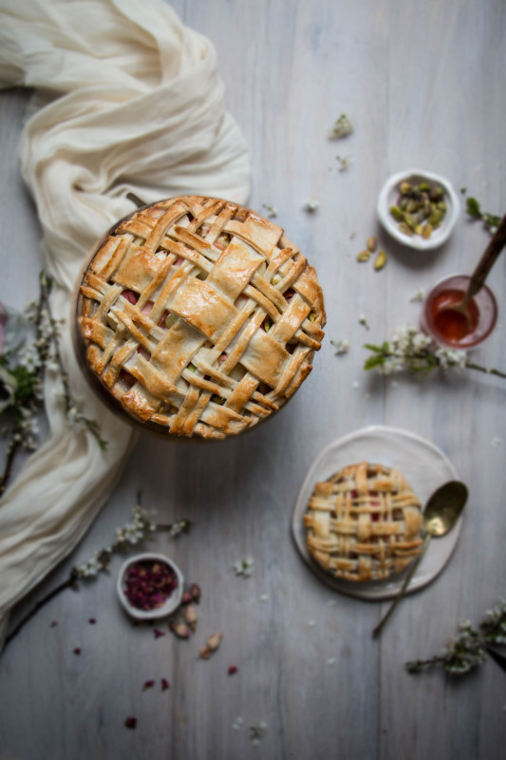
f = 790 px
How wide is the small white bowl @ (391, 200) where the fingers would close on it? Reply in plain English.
Around 7.8 centimeters across.

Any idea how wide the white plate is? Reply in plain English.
Just about 16.7 centimeters.

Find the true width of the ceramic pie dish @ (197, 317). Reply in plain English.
Looks like 19.1 centimeters.

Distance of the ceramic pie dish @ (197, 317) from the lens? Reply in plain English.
59.3 centimeters from the camera.

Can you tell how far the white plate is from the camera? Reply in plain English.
It's about 80.2 centimeters away.

